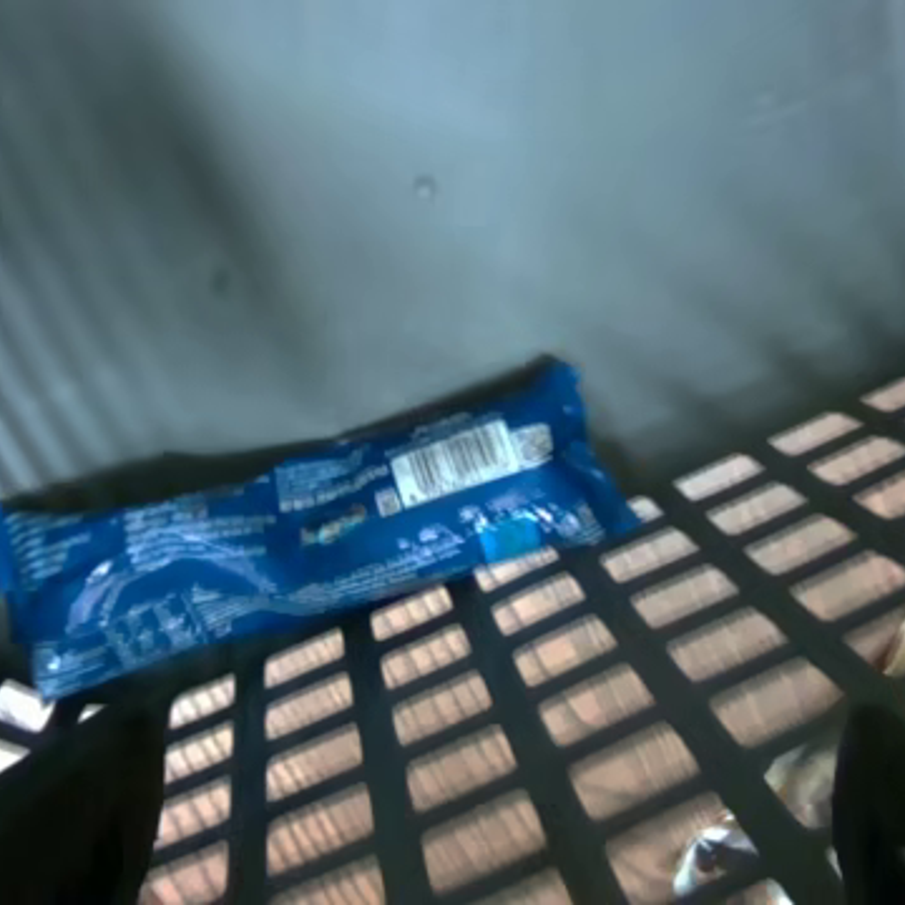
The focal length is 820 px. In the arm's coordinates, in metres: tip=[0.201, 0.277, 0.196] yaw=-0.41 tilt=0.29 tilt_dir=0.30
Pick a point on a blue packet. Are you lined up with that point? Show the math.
Blue packet: pixel (375, 516)
Going straight down, the gripper lands at: (363, 413)
Gap right in the image ≈ 0.001 m
Gap up in the image ≈ -0.025 m
Image right, in the arm's axes = (cos(yaw), sin(yaw)) = (cos(-0.41), sin(-0.41)) = (0.917, -0.399)
Image up, in the arm's axes = (-sin(yaw), cos(yaw)) = (0.399, 0.917)
Move = gap right × image right + gap up × image up = 0.001 × (0.917, -0.399) + (-0.025) × (0.399, 0.917) = (-0.009, -0.023) m
Target = tip + move = (0.201, 0.277) + (-0.009, -0.023) = (0.192, 0.254) m
Length of the move = √((-0.009)² + (-0.023)²) = 0.025 m
Lined up (within 0.02 m)? 0.025 ≥ 0.02, so no
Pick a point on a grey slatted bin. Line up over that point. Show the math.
Grey slatted bin: pixel (481, 745)
Going straight down, the gripper lands at: (363, 413)
Gap right in the image ≈ 0.020 m
Gap up in the image ≈ -0.063 m
Image right, in the arm's axes = (cos(yaw), sin(yaw)) = (cos(-0.41), sin(-0.41)) = (0.917, -0.399)
Image up, in the arm's axes = (-sin(yaw), cos(yaw)) = (0.399, 0.917)
Move = gap right × image right + gap up × image up = 0.020 × (0.917, -0.399) + (-0.063) × (0.399, 0.917) = (-0.007, -0.066) m
Target = tip + move = (0.201, 0.277) + (-0.007, -0.066) = (0.194, 0.211) m
Length of the move = √((-0.007)² + (-0.066)²) = 0.066 m
Lined up before moving (within 0.02 m)? 0.066 ≥ 0.02, so no
